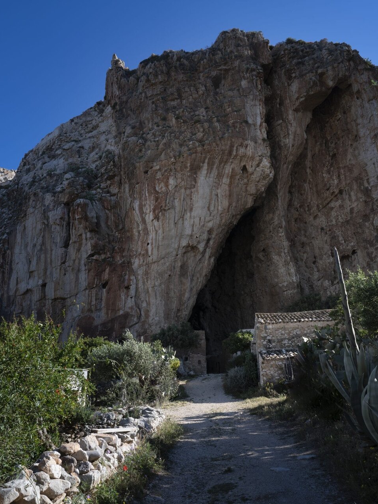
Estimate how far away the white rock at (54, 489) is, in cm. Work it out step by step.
Endpoints: (63, 479), (50, 498)
Actual size: about 25.7 cm
Size in the image = sqrt((63 - 50)^2 + (498 - 479)^2) = 23 px
Focal length: about 400 px
Distance = focal length * actual size / size in the image = 400 * 25.7 / 23 = 447.0 cm
